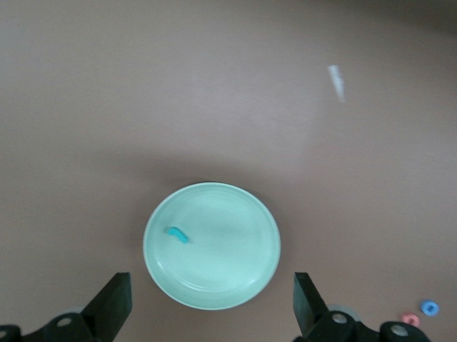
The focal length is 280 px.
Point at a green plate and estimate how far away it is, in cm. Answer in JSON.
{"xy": [211, 242], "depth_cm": 42.2}
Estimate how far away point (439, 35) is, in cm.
39.2
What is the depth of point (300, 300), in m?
0.13
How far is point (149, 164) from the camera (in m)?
0.41
